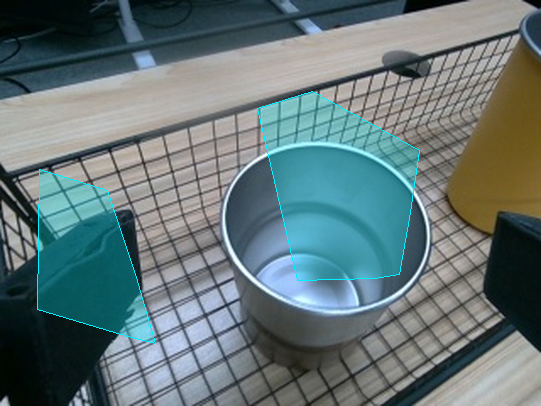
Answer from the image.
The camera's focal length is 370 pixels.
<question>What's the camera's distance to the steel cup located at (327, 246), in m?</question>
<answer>Approx. 0.212m</answer>
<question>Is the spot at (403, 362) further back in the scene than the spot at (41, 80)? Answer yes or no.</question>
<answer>No</answer>
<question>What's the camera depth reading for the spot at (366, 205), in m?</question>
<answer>Approx. 0.175m</answer>
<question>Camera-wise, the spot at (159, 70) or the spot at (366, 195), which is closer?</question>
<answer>The spot at (366, 195)</answer>
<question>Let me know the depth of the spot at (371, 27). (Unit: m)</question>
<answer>Approx. 0.405m</answer>
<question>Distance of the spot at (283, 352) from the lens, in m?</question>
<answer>Approx. 0.166m</answer>
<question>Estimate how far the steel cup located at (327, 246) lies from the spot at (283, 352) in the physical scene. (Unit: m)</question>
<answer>Approx. 0.068m</answer>
